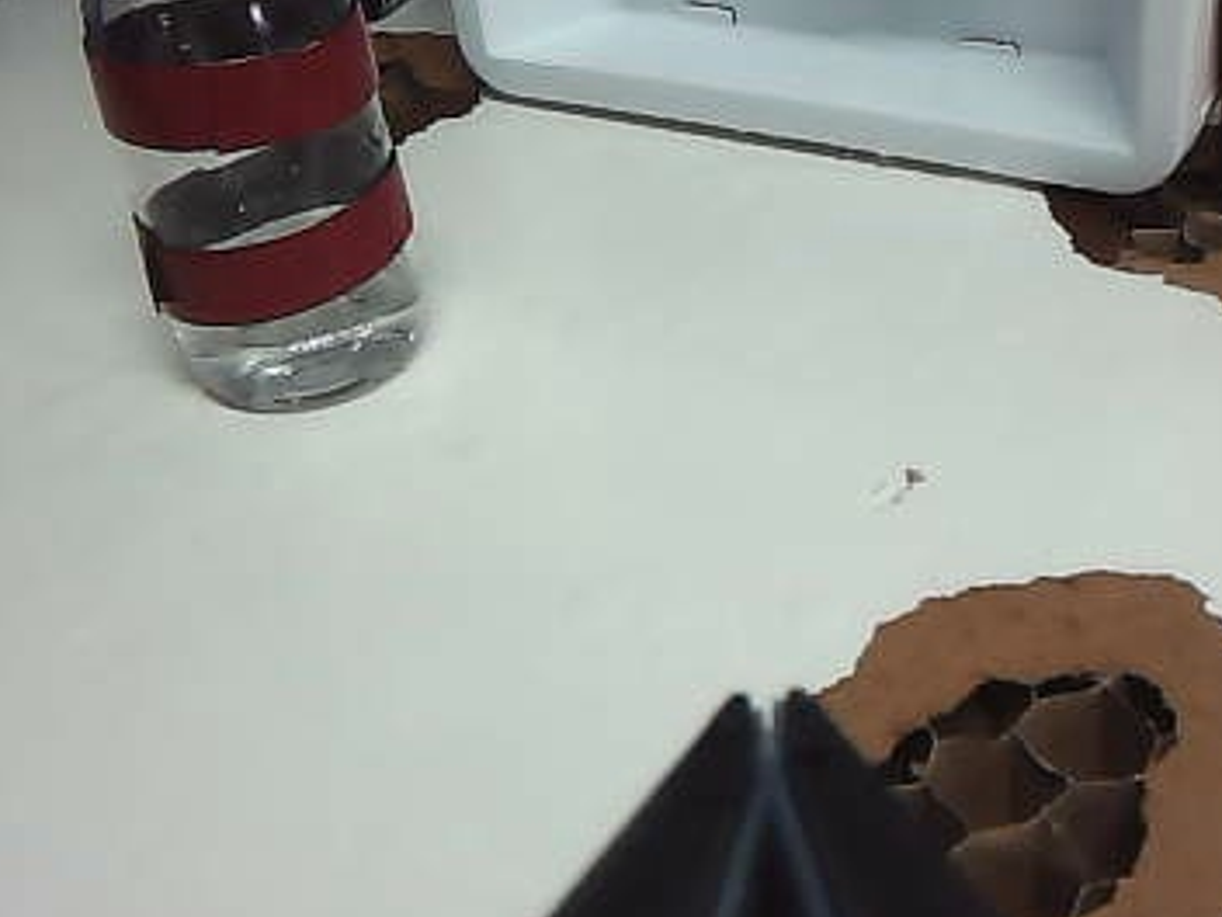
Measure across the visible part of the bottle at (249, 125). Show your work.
Actual size: about 5.7 cm
Opposite edges: (134, 156), (376, 92)
Size in pixels = sqrt((376 - 134)^2 + (156 - 92)^2) = 250 px
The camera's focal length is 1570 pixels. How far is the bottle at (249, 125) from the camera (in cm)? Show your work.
Distance from the camera = focal length * actual size / size in pixels = 1570 * 5.7 / 250 = 35.8 cm
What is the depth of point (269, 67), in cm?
35.4
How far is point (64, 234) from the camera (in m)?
0.50
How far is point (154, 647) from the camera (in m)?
0.33
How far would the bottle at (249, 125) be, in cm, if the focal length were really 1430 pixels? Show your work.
Distance from the camera = focal length * actual size / size in pixels = 1430 * 5.7 / 250 = 32.6 cm
